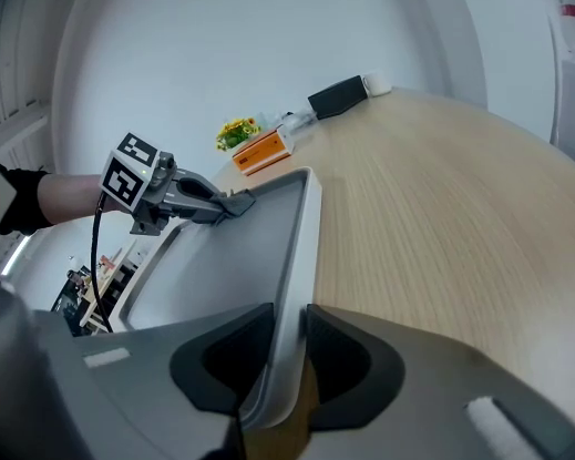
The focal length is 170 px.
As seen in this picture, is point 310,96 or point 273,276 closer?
point 273,276

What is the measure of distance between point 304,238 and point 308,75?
2.797 feet

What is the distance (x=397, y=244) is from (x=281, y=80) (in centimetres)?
89.5

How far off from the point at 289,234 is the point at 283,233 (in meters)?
0.010

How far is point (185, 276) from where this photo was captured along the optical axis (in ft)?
0.670

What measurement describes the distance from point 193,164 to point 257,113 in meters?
0.605

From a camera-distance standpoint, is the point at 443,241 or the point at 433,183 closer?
the point at 443,241

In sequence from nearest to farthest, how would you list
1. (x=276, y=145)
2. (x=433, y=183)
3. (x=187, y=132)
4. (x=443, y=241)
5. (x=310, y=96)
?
(x=443, y=241)
(x=433, y=183)
(x=276, y=145)
(x=310, y=96)
(x=187, y=132)

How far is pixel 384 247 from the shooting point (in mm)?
120

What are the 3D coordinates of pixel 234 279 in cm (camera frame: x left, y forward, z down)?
(5.1, 15.4, 4.8)

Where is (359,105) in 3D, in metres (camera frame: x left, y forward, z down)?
(-0.258, 0.488, -0.448)

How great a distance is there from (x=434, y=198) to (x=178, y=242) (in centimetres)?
44.4

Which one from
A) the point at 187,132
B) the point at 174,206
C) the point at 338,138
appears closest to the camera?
the point at 174,206

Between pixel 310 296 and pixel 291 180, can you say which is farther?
pixel 291 180

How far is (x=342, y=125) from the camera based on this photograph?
1.288 feet

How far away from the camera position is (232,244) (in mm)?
198

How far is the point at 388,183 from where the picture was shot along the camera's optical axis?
165mm

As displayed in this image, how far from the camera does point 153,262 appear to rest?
1.082 ft

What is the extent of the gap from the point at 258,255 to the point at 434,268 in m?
0.145

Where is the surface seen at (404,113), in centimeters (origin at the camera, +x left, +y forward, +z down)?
(-25.6, 27.2, -25.4)

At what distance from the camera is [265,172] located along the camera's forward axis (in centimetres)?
41.3

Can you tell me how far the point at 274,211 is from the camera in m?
0.216

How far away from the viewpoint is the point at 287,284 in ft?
0.382
